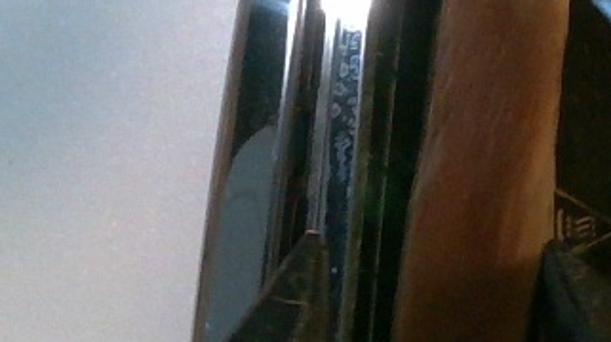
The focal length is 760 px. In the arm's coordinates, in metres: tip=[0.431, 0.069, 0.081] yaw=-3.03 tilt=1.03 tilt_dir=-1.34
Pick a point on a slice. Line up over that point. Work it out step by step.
Slice: pixel (490, 107)
Spot straight below the gripper: (434, 285)
Gap right in the image ≈ 0.010 m
Gap up in the image ≈ 0.026 m
Image right, in the arm's axes = (cos(yaw), sin(yaw)) = (cos(-3.03), sin(-3.03)) = (-0.994, -0.111)
Image up, in the arm's axes = (-sin(yaw), cos(yaw)) = (0.111, -0.994)
Move = gap right × image right + gap up × image up = 0.010 × (-0.994, -0.111) + 0.026 × (0.111, -0.994) = (-0.007, -0.027) m
Target = tip + move = (0.431, 0.069) + (-0.007, -0.027) = (0.424, 0.042) m
Distance to move = √((-0.007)² + (-0.027)²) = 0.028 m
Lined up before moving (within 0.02 m)? 0.028 ≥ 0.02, so no
